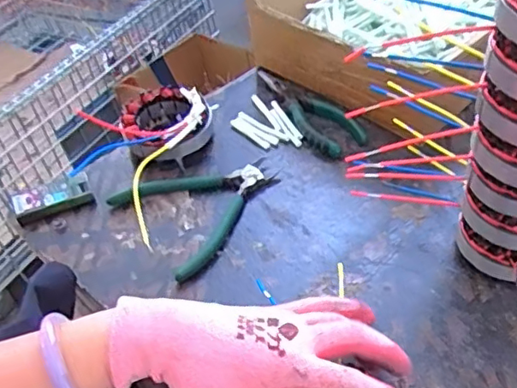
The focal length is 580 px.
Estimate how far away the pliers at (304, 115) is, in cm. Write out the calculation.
Opposite edges: (258, 71), (361, 148)
Physical size across the line of sight: about 13.6 cm
Size in pixels = sqrt((361 - 258)^2 + (148 - 71)^2) = 129 px
Distance = focal length * physical size / size in pixels = 580 * 13.6 / 129 = 61.1 cm
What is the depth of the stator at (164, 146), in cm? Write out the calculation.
Opposite edges: (80, 111), (150, 250)
Physical size across the line of sight: about 14.6 cm
Size in pixels = sqrt((150 - 80)^2 + (250 - 111)^2) = 156 px
Distance = focal length * physical size / size in pixels = 580 * 14.6 / 156 = 54.3 cm
